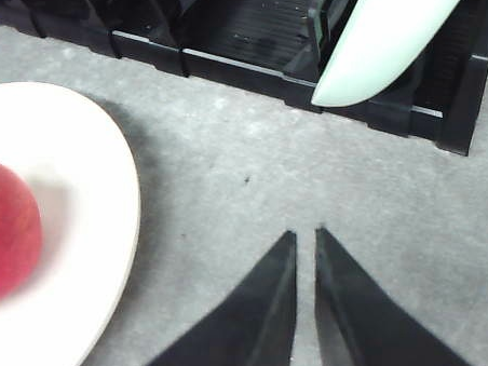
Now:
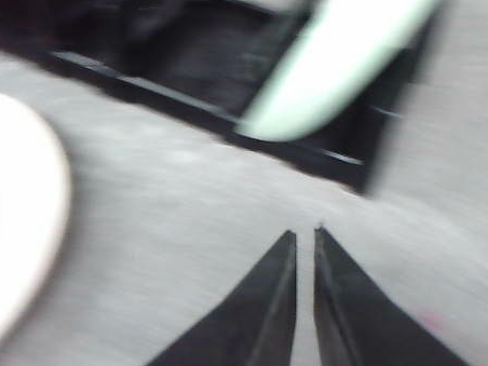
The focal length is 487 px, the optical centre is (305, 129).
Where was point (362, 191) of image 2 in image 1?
[455, 145]
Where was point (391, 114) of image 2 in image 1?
[487, 56]
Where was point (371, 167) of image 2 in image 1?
[464, 119]
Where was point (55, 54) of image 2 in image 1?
[104, 36]
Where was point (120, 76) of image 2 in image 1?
[173, 49]
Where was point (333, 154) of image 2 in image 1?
[414, 108]
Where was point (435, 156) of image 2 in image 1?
out of view
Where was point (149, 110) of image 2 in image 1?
[209, 82]
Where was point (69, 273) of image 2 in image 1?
[155, 264]
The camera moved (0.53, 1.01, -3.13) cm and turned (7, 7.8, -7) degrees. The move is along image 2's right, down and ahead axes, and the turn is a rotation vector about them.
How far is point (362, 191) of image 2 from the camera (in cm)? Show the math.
Match in image 1: (455, 145)
Lens distortion: small
Corrected for the turn = (455, 145) rotated by (-7, -7.8, 7) degrees = (380, 218)
Parallax in y = 218 − 191 = 27 px
Pixels from centre = 218 − 129 = 89 px
Depth = (focal length × move down − pixels from centre × move ahead) ÷ parallax = (487 × 1.01 − 89 × (-3.13)) ÷ 27 = (491.87 − (-278.57)) ÷ 27 = 770.44 ÷ 27 = 28.5 cm
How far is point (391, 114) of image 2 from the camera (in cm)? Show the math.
Match in image 1: (487, 56)
Lens distortion: small
Corrected for the turn = (487, 56) rotated by (-7, -7.8, 7) degrees = (417, 135)
Parallax in x = 417 − 391 = 26 px
Pixels from centre = 417 − 305 = 112 px
Depth = (focal length × move right − pixels from centre × move ahead) ÷ parallax = (487 × 0.53 − 112 × (-3.13)) ÷ 26 = (258.11 − (-350.56)) ÷ 26 = 608.67 ÷ 26 = 23.4 cm
